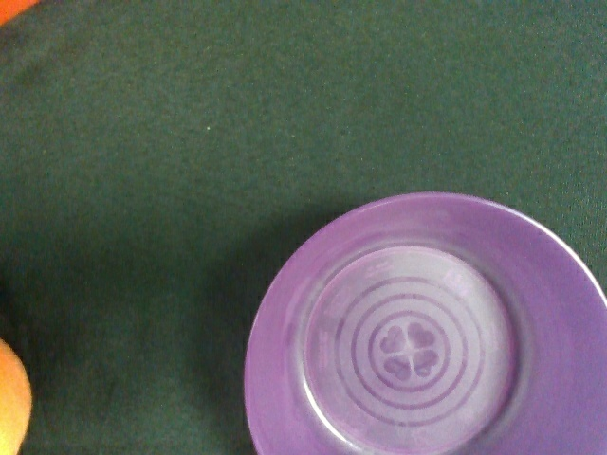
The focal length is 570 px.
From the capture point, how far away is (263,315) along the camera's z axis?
20.9 centimetres

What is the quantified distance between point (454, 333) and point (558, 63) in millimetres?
110

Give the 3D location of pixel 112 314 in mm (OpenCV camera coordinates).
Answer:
(-74, 33, 225)

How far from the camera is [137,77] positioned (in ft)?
0.738

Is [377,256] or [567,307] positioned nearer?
[567,307]

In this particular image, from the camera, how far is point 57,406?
0.739 feet

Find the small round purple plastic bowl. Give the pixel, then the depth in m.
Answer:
[285,378], 0.218 m

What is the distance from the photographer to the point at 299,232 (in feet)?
0.734

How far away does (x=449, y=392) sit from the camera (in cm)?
21.9

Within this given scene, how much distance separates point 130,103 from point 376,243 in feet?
0.359

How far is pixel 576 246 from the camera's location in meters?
0.222

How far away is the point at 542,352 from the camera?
0.671 feet

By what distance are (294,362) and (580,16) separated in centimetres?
17.1

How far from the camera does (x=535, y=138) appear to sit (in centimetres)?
22.2

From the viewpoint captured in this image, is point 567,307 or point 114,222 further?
point 114,222

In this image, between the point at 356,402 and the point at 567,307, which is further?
the point at 356,402

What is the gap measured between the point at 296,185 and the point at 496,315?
0.296ft

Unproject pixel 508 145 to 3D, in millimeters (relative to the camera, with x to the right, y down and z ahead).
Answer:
(78, -32, 222)
